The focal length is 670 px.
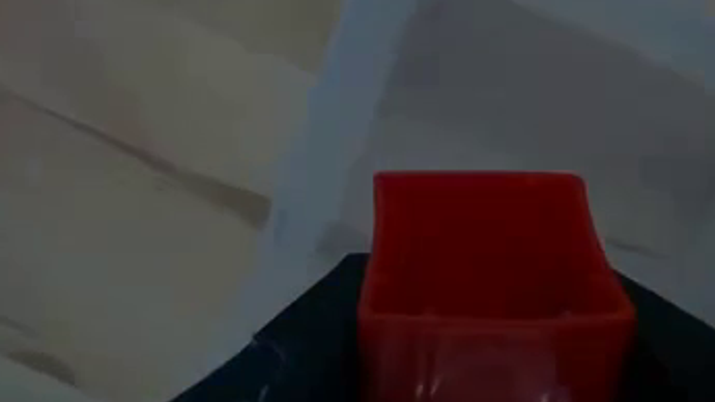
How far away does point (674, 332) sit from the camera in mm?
75

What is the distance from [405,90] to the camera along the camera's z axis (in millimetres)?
213

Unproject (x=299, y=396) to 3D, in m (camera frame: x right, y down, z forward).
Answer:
(-0.005, 0.018, 0.064)

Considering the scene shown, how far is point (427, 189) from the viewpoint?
101 millimetres

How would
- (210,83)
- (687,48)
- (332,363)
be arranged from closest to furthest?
(332,363) < (687,48) < (210,83)

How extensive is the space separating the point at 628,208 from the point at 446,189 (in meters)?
0.132

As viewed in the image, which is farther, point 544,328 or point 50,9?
point 50,9

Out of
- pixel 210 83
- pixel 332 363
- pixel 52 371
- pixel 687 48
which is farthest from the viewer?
pixel 52 371

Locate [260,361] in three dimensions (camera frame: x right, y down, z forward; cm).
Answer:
(-1.0, 1.6, 7.1)

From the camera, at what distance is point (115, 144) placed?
0.234m

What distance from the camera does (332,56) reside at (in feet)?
0.705

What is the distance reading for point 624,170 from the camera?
207 mm

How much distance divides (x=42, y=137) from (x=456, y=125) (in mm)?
141

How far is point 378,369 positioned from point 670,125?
6.33 inches

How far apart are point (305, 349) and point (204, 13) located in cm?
16.9

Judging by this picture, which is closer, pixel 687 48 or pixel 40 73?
pixel 687 48

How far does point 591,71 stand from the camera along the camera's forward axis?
20.2 cm

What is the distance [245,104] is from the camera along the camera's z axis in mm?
223

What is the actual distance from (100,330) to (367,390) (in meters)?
0.194

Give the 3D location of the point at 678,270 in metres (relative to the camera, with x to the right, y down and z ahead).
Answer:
(0.104, 0.023, 0.211)

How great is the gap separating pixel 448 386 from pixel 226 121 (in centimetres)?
16.3

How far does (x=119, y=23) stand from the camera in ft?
0.735
